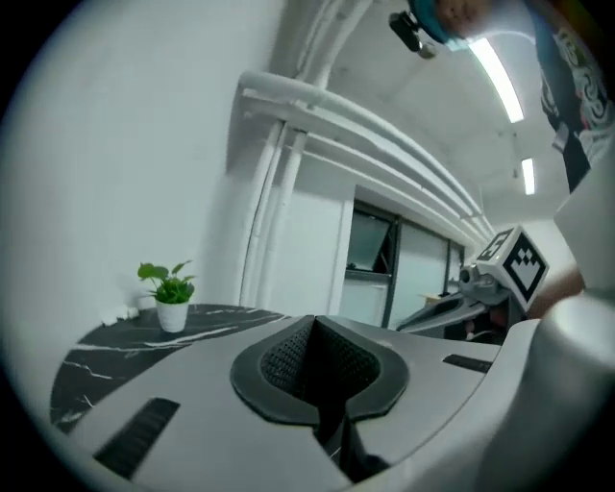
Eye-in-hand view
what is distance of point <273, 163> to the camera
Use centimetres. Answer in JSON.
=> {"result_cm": 89.0}
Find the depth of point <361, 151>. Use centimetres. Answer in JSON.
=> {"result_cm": 103.9}
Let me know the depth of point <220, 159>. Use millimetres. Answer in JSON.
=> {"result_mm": 801}
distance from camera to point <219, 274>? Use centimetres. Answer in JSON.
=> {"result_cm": 91.2}
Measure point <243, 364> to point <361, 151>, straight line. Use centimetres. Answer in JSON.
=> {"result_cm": 136.9}
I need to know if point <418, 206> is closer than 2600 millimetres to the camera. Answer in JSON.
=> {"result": true}
